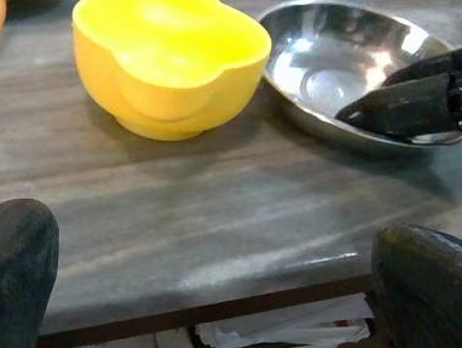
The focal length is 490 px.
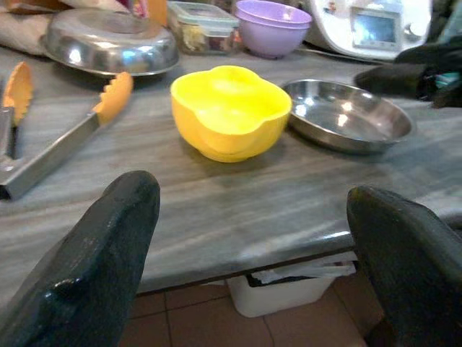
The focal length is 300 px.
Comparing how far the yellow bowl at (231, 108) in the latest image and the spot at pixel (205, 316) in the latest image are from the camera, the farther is the spot at pixel (205, 316) in the latest image.
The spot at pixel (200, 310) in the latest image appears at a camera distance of 868 millimeters.
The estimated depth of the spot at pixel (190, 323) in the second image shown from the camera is 838 millimeters.
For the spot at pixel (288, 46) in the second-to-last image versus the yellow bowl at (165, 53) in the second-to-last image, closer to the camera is the yellow bowl at (165, 53) in the second-to-last image.
